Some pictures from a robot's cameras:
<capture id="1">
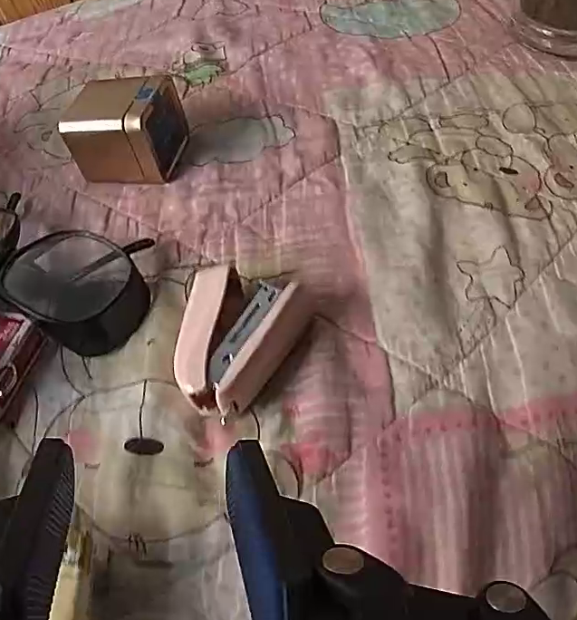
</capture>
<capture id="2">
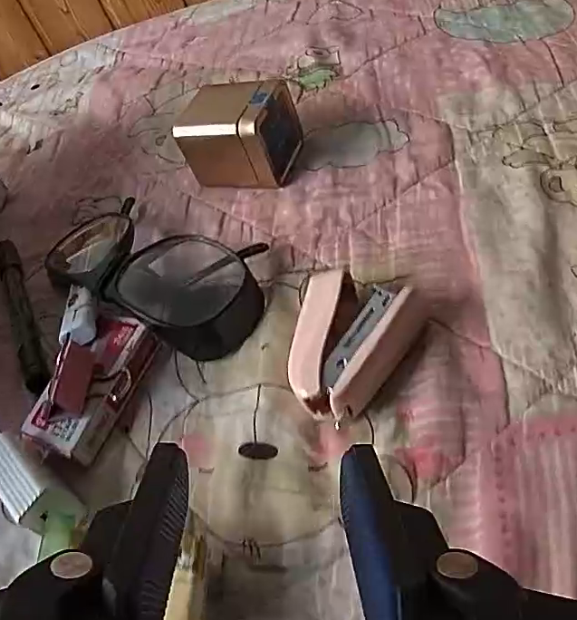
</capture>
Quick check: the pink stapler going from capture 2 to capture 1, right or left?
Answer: left
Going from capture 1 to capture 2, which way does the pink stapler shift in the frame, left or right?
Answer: right
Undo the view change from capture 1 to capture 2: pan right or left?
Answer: right
